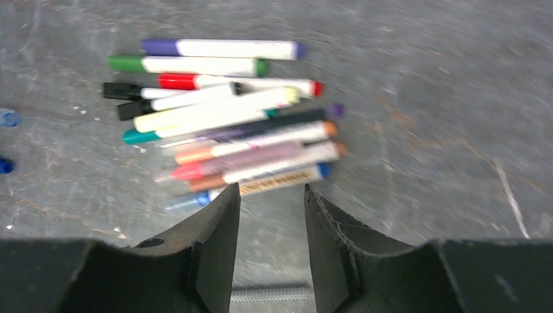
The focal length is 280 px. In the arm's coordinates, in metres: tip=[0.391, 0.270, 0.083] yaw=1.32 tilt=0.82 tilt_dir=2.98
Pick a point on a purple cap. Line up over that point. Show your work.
Purple cap: at (158, 47)
Where the gripper would land: (280, 173)
Error right in the image ≈ -0.093 m
Error up in the image ≈ 0.096 m
Image right, in the arm's axes = (cos(yaw), sin(yaw)) = (cos(1.32), sin(1.32)) = (0.248, 0.969)
Image up, in the arm's axes = (-sin(yaw), cos(yaw)) = (-0.969, 0.248)
Move = error right × image right + error up × image up = -0.093 × (0.248, 0.969) + 0.096 × (-0.969, 0.248) = (-0.116, -0.066) m
Target = tip + move = (0.391, 0.270) + (-0.116, -0.066) = (0.275, 0.204) m
Length of the move = √((-0.116)² + (-0.066)²) = 0.133 m
Lined up to begin with (within 0.02 m)? 0.133 ≥ 0.02, so no
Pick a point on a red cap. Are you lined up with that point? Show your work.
Red cap: at (171, 81)
Where the gripper would land: (280, 173)
Error right in the image ≈ -0.083 m
Error up in the image ≈ 0.070 m
Image right, in the arm's axes = (cos(yaw), sin(yaw)) = (cos(1.32), sin(1.32)) = (0.248, 0.969)
Image up, in the arm's axes = (-sin(yaw), cos(yaw)) = (-0.969, 0.248)
Move = error right × image right + error up × image up = -0.083 × (0.248, 0.969) + 0.070 × (-0.969, 0.248) = (-0.088, -0.063) m
Target = tip + move = (0.391, 0.270) + (-0.088, -0.063) = (0.303, 0.207) m
Length of the move = √((-0.088)² + (-0.063)²) = 0.108 m
Lined up (within 0.02 m)? 0.108 ≥ 0.02, so no
